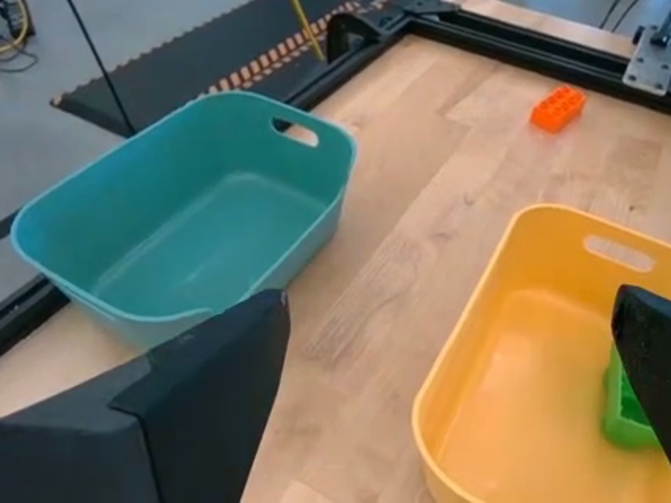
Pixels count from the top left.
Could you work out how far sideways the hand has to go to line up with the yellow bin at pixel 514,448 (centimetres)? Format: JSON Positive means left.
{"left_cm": -5.5}
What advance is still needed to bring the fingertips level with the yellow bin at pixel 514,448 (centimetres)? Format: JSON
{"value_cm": 14.5}
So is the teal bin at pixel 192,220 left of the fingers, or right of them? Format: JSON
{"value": "left"}
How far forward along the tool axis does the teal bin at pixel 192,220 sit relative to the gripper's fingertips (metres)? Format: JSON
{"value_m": 0.293}
